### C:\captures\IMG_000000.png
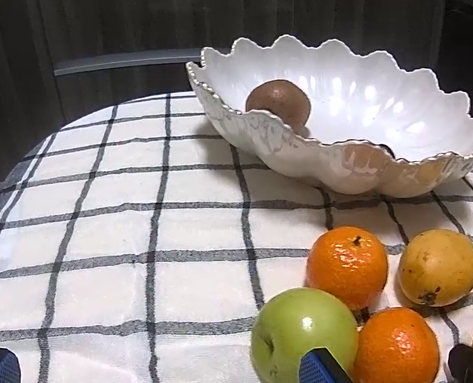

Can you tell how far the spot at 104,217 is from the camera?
246 millimeters.
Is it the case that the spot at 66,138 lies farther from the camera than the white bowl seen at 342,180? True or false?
True.
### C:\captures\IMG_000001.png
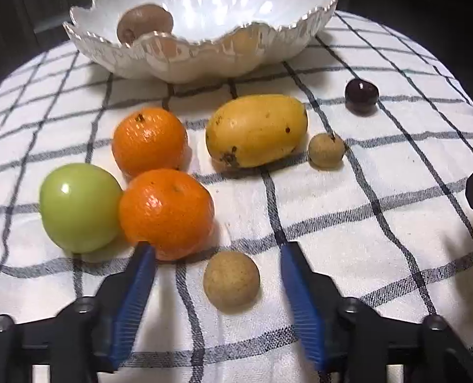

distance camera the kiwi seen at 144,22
257 millimeters.
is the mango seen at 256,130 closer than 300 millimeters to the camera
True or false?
True.
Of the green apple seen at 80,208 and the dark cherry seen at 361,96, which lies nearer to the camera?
The green apple.
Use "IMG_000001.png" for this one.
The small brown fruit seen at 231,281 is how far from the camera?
123 millimeters.
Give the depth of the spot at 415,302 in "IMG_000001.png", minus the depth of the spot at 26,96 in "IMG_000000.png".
-704 millimeters.
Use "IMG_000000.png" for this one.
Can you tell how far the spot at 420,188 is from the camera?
241 millimeters.
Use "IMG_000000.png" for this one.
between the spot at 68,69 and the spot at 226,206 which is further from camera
The spot at 68,69.
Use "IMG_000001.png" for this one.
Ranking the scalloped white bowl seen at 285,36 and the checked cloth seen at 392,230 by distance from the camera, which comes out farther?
The scalloped white bowl.
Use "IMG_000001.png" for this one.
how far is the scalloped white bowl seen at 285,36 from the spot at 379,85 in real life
114 millimeters.
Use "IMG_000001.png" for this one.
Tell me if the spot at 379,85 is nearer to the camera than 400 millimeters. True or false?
True.
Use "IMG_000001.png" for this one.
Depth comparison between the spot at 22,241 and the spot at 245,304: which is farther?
The spot at 22,241.
